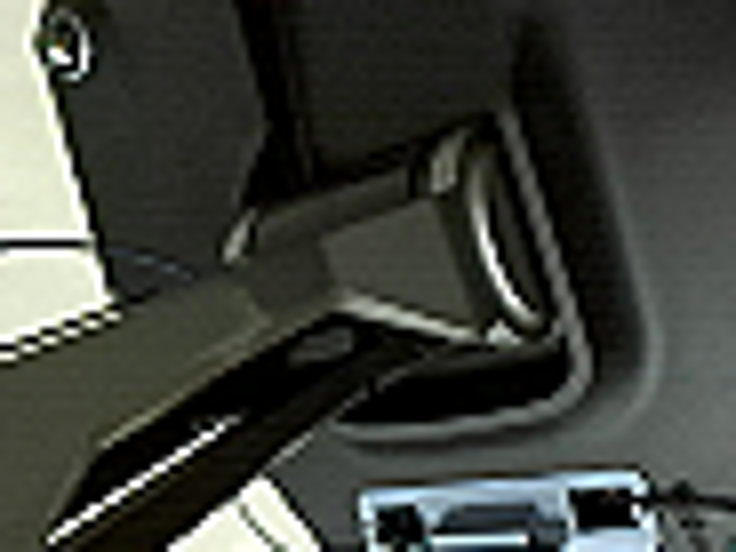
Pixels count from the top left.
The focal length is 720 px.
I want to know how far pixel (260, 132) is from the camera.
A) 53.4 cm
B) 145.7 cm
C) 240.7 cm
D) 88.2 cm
A
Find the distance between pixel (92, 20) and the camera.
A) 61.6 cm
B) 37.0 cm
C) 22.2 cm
A
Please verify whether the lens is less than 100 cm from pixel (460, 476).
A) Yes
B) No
A
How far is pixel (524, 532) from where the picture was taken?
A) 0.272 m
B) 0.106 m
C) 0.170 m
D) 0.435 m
D
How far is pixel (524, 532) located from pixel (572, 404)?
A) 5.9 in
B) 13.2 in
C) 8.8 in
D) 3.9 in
D
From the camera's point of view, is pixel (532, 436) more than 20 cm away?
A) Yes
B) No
A
